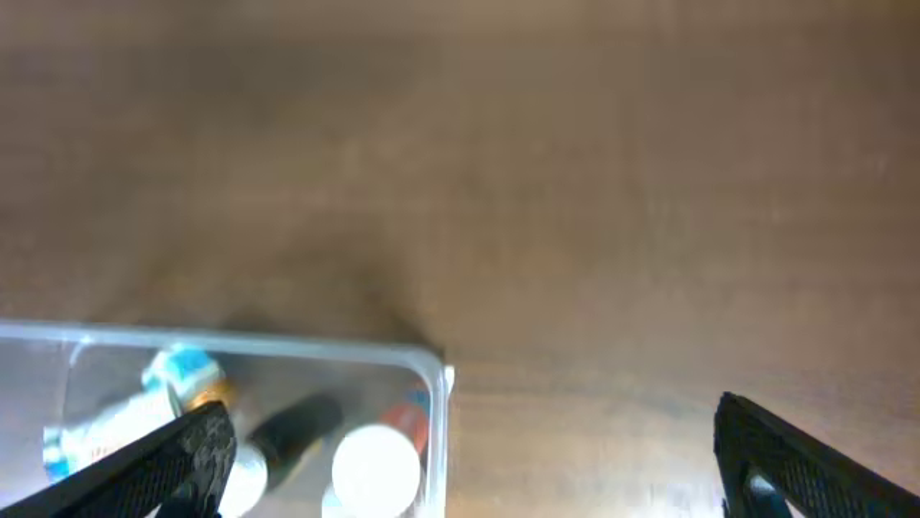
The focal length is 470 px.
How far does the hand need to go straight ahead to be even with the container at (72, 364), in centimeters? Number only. 21.3
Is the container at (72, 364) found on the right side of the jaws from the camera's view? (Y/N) N
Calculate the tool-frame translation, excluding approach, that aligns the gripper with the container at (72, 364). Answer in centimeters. left 29.4; down 15.0
